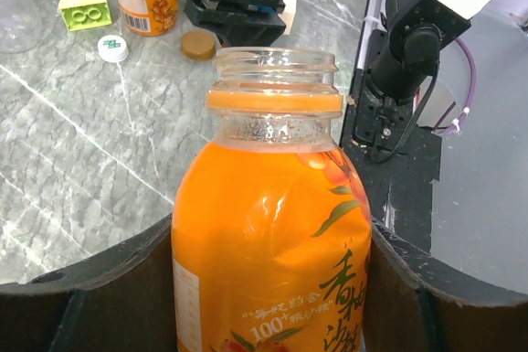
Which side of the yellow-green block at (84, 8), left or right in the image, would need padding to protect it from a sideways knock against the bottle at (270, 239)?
right
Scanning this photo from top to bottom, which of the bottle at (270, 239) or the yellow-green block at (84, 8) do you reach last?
the bottle
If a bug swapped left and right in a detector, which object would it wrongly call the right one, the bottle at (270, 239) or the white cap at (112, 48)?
the white cap
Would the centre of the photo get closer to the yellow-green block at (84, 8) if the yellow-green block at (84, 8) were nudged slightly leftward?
no
